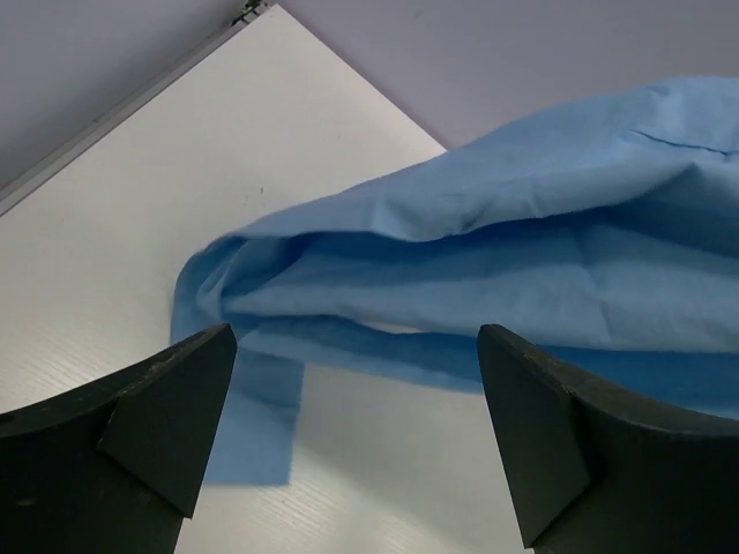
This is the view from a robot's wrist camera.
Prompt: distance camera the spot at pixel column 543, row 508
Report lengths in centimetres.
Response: 9.6

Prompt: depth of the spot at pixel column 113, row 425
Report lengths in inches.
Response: 3.2

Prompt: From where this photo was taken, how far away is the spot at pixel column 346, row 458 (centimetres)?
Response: 44.1

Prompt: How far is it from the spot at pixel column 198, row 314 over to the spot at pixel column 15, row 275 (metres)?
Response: 0.142

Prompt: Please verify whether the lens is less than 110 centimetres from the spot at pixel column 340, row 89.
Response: Yes

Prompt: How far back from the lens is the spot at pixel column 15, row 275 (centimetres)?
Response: 35.9

